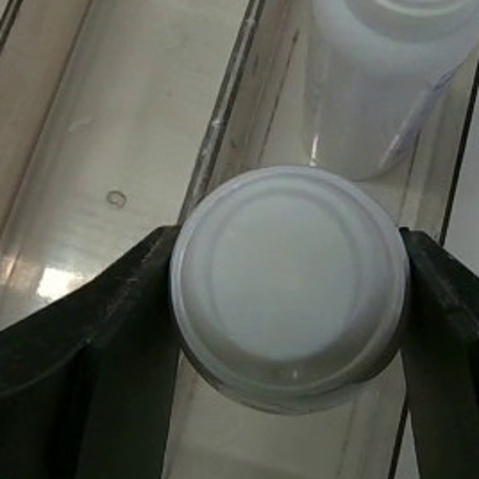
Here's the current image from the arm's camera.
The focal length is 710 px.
The round white bottle near (288, 260) measures 0.037 m across.
From where the picture was taken, the round white bottle near (288, 260) is about 0.106 m away.
